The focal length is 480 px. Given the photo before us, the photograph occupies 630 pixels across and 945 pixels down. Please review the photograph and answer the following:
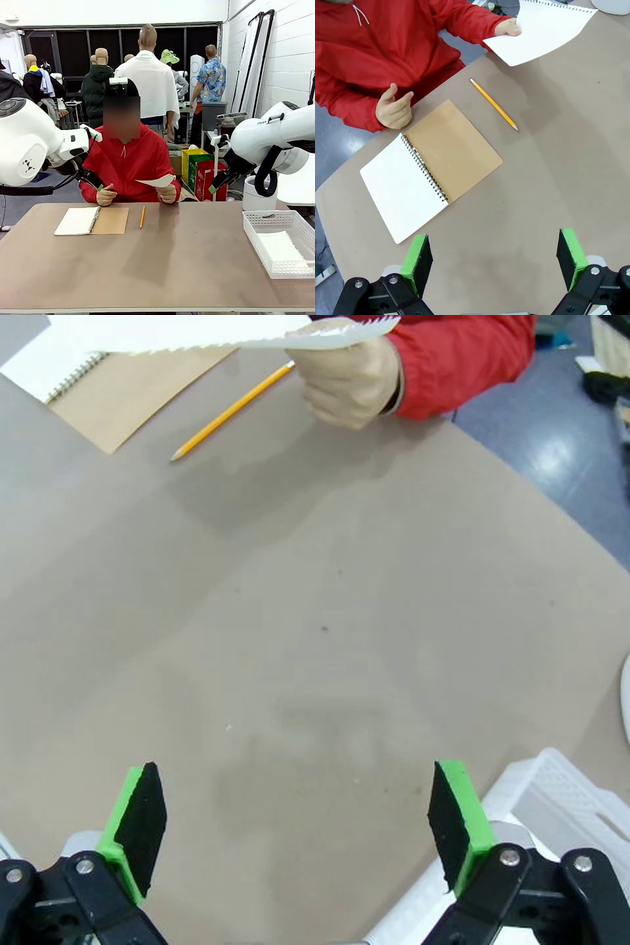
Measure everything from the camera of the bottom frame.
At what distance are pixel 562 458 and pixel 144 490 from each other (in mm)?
1541

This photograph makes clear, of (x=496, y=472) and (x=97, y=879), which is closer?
(x=97, y=879)

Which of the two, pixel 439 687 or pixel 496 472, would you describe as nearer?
pixel 439 687

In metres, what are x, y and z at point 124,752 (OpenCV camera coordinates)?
(-0.160, 0.102, 0.369)

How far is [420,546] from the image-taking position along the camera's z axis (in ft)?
1.361

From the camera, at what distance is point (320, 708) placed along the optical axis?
381 mm

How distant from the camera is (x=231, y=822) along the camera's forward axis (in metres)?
0.358

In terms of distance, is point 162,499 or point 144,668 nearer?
point 144,668

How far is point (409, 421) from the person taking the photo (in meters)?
0.448

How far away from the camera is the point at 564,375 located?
61.61 inches

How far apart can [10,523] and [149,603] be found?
197 mm

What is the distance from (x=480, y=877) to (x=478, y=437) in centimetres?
164.5

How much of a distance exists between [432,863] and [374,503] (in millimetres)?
316

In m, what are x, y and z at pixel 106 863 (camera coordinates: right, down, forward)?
(-0.045, 0.050, 0.087)

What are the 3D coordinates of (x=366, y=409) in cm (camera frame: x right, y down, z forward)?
(3.9, -16.5, 33.0)

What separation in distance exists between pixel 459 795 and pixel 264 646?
29.2 centimetres

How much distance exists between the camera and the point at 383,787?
36.6 centimetres

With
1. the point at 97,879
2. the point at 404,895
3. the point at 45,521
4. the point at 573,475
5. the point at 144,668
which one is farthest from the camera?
the point at 573,475

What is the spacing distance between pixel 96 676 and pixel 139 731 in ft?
0.208

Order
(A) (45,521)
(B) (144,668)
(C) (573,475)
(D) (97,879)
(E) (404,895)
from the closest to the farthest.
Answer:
(D) (97,879) < (E) (404,895) < (B) (144,668) < (A) (45,521) < (C) (573,475)

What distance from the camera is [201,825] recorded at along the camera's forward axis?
356mm

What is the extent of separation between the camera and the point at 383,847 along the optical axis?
1.161 ft

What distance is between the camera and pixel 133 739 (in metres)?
0.372
